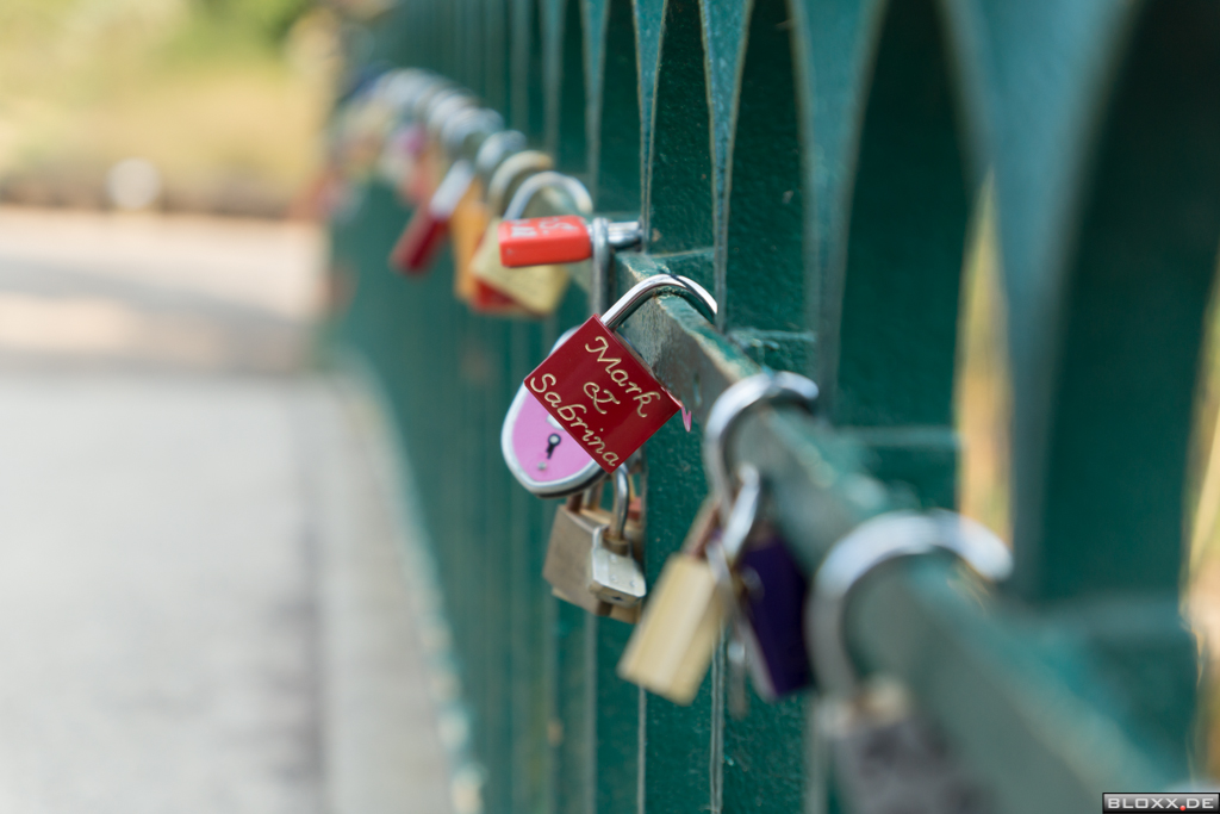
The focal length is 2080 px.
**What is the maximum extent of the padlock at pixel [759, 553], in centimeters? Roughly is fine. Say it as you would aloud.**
Seven centimetres.

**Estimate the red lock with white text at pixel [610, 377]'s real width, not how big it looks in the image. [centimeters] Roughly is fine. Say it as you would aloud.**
Four centimetres.

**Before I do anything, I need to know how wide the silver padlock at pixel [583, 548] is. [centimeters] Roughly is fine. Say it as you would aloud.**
Four centimetres.

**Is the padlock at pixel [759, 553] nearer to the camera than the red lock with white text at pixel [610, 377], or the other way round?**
The padlock.

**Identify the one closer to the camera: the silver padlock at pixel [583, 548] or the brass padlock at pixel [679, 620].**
The brass padlock.

